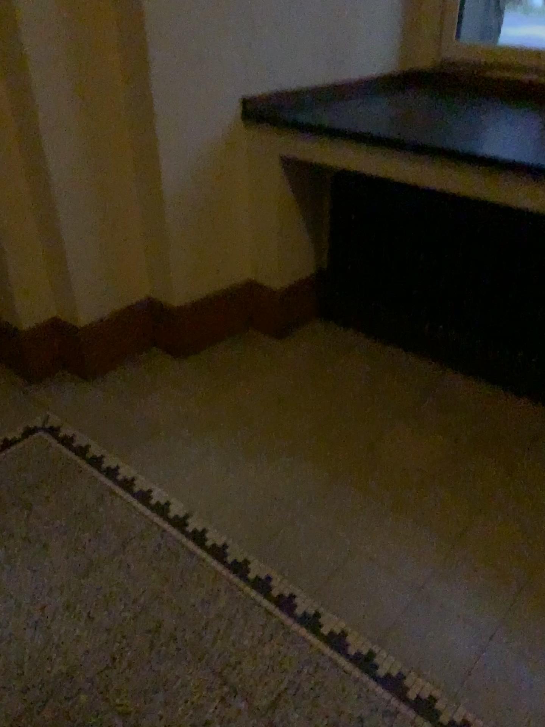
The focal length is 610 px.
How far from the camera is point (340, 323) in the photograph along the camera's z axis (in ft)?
8.94

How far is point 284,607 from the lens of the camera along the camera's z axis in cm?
153

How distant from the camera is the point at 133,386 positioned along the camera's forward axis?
2355mm

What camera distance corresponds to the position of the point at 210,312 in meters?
2.57

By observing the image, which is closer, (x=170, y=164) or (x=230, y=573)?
(x=230, y=573)

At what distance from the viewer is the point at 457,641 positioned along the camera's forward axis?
146cm

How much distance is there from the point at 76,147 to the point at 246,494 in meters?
1.29

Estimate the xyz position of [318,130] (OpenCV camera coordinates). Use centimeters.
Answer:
(18, -86, 232)

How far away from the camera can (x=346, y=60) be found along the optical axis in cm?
254

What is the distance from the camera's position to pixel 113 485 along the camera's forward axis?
1902mm

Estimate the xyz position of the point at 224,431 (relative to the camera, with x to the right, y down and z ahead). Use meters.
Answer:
(-0.16, 0.27, 2.12)

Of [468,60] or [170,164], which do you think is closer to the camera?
[170,164]

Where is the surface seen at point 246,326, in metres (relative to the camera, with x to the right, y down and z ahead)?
(-0.11, -0.13, 2.70)

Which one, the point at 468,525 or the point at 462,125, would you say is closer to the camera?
the point at 468,525

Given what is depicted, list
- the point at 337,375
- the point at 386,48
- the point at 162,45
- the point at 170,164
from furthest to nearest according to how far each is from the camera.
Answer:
the point at 386,48
the point at 337,375
the point at 170,164
the point at 162,45

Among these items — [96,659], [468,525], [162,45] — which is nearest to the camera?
[96,659]

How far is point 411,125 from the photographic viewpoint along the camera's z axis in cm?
269

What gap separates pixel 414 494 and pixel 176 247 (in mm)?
1284

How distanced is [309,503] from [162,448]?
21.4 inches

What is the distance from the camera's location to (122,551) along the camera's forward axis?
1.69 meters

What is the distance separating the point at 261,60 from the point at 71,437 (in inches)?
60.3

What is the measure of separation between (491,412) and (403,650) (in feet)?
3.42

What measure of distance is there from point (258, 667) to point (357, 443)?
85cm
